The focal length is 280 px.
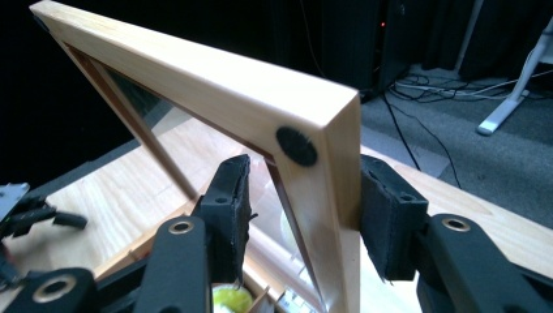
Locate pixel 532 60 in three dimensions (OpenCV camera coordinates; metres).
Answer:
(1.279, -0.477, 1.405)

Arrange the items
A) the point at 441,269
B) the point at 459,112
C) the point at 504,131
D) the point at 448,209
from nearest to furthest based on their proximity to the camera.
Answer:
1. the point at 441,269
2. the point at 448,209
3. the point at 504,131
4. the point at 459,112

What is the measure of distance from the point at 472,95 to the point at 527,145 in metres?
0.47

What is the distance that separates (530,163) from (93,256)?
1625 millimetres

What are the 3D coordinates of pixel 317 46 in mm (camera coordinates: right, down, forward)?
(232, -615, 1581)

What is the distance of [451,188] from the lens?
0.41 metres

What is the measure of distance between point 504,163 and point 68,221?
5.176 ft

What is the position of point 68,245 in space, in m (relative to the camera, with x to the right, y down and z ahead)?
(-0.298, 0.128, 0.404)

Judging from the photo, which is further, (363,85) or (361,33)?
(363,85)

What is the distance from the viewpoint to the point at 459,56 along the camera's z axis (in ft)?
6.03

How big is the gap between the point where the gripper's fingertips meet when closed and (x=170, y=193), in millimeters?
394

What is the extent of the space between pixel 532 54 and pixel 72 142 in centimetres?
220.1

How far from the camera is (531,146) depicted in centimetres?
131.9

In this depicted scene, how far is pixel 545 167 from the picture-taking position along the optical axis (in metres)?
1.22

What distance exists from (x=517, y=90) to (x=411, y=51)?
0.61 m

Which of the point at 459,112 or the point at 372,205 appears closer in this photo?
the point at 372,205

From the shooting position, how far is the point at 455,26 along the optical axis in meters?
1.73

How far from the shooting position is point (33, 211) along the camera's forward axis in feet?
1.25

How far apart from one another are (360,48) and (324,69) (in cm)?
23.8

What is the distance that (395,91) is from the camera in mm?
1805

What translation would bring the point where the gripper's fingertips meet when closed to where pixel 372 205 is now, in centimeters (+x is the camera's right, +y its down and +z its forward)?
(1.9, 0.8, -3.1)

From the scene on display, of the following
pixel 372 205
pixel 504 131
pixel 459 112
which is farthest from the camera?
pixel 459 112

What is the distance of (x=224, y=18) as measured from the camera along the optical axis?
4.381 feet

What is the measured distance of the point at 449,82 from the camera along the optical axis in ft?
5.96

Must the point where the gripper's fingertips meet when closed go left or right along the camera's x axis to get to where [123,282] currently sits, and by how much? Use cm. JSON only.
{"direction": "left", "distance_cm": 4.2}

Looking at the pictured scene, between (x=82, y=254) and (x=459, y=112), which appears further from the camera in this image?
(x=459, y=112)

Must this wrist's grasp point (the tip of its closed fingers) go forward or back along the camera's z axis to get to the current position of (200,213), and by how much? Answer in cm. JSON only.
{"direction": "back", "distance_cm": 3.9}
